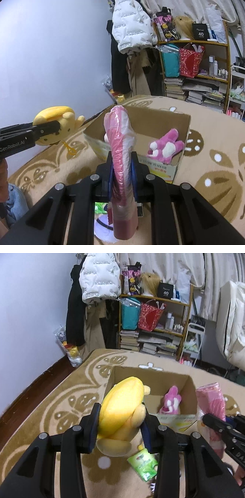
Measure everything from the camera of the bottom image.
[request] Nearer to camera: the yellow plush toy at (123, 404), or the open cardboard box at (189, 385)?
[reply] the yellow plush toy
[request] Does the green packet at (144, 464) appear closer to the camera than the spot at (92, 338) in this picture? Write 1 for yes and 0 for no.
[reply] 1
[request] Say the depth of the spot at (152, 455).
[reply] around 0.225 m
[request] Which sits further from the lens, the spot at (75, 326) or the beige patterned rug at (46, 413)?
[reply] the spot at (75, 326)
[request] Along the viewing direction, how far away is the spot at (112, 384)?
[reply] around 0.343 m
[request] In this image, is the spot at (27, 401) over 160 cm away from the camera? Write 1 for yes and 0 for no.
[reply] 0
